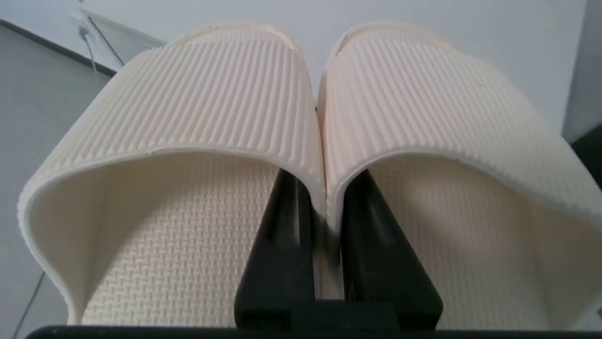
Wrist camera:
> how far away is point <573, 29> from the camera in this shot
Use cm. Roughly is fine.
37 centimeters, roughly.
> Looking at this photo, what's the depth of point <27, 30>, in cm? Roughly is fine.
Point <27, 30> sits about 103 centimeters away.
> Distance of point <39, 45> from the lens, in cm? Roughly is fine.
Roughly 109 centimeters from the viewpoint.
